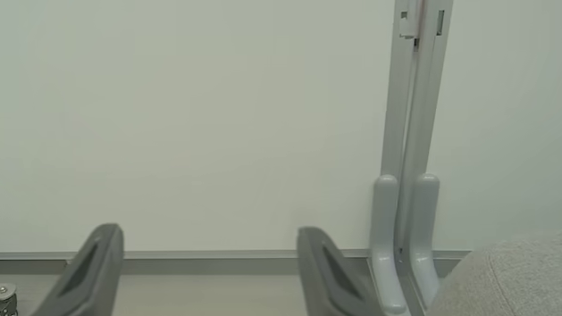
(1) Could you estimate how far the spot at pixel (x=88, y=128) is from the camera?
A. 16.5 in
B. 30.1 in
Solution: B.
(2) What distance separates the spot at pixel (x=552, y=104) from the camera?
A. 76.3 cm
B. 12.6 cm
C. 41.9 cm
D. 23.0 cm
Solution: A.
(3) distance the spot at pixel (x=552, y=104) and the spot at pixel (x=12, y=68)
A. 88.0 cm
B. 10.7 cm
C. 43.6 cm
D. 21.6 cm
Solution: A.
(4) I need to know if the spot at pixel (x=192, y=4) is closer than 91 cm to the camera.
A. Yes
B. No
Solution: A.
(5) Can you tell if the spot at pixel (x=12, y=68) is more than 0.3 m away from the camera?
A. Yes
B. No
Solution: A.
